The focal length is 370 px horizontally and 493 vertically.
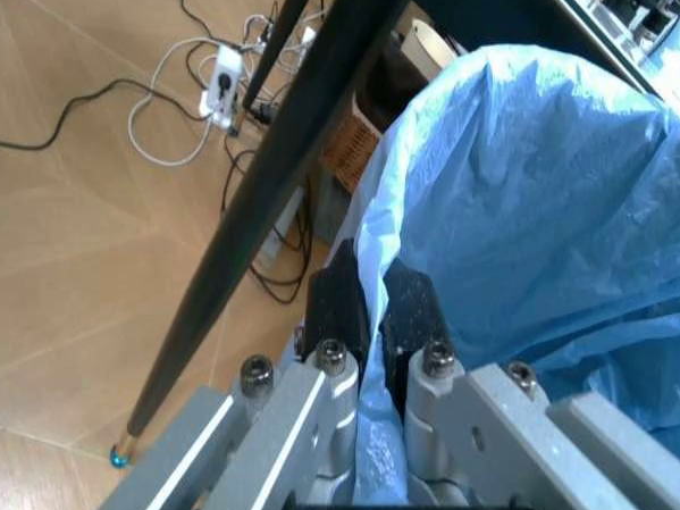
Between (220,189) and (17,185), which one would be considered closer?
(17,185)

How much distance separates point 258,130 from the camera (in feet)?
4.161

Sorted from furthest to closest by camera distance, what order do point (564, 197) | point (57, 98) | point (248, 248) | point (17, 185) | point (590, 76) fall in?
1. point (57, 98)
2. point (17, 185)
3. point (248, 248)
4. point (564, 197)
5. point (590, 76)

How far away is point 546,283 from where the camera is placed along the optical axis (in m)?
0.201

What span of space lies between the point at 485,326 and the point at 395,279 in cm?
12.2

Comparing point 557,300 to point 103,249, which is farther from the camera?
point 103,249

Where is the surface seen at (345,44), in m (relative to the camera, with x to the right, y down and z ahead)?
(0.004, -0.121, 0.282)

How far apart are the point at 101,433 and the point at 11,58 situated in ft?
2.448

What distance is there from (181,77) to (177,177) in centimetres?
32.4

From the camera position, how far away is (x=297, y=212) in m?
1.172

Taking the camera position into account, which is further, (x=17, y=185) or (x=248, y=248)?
(x=17, y=185)

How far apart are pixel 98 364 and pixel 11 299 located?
0.177 meters

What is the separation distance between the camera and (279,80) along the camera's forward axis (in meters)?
1.449

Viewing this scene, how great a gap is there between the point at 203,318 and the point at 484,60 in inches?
15.56

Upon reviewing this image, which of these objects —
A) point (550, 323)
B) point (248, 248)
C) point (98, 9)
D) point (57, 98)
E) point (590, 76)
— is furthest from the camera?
point (98, 9)

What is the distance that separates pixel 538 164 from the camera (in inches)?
6.77

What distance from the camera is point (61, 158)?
84.4 centimetres

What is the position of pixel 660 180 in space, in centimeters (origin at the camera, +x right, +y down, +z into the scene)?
(14.8, -2.6, 17.1)

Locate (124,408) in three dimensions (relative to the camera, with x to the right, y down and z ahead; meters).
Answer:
(-0.418, 0.222, 0.697)

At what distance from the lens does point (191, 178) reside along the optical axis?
3.351 feet

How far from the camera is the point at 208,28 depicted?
4.471ft

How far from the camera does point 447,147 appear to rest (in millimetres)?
152

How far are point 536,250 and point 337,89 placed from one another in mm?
183
